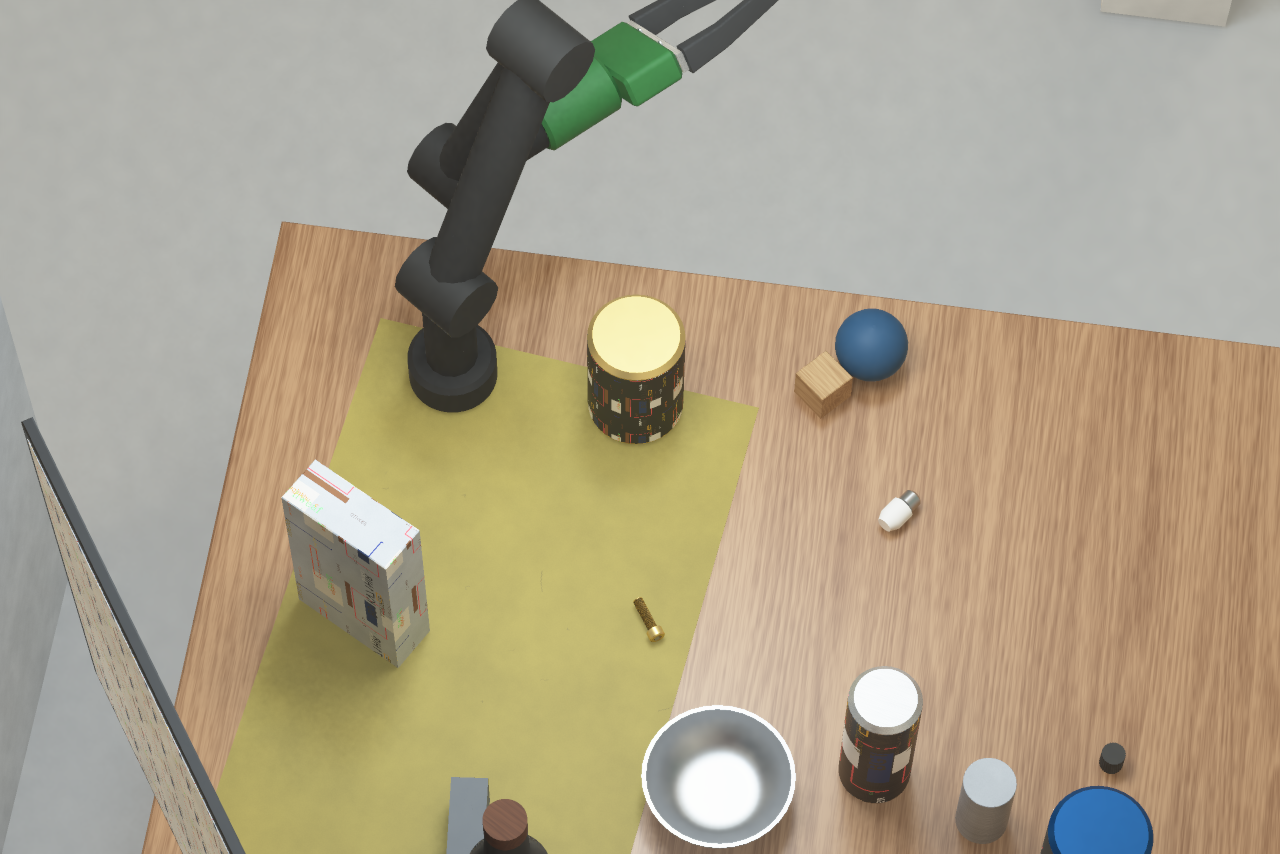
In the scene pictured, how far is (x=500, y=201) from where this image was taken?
268.3 cm

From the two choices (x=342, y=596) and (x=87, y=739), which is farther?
(x=87, y=739)

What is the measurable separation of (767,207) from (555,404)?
94.5cm

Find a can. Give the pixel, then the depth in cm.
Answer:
(880, 734), 259.5 cm

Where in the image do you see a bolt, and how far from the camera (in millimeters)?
(648, 621), 2767 millimeters

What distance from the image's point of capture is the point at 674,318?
2776 mm

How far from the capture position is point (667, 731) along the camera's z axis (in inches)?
106.42

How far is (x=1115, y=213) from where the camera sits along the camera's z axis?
376.5 cm

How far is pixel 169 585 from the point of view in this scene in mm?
3559

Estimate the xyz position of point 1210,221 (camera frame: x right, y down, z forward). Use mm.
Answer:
(581, -209, 3762)

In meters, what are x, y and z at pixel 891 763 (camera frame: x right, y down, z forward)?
(0.180, 0.241, 2.642)

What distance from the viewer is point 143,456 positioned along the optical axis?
3626mm

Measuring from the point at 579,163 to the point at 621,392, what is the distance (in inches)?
41.14

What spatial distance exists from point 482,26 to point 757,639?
4.155 ft

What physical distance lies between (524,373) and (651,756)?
351mm

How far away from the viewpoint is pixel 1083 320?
3.705 meters

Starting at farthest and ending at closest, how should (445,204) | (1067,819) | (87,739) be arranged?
(87,739) → (445,204) → (1067,819)

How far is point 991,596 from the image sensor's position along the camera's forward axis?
2.790 meters

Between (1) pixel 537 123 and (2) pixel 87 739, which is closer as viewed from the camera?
(1) pixel 537 123
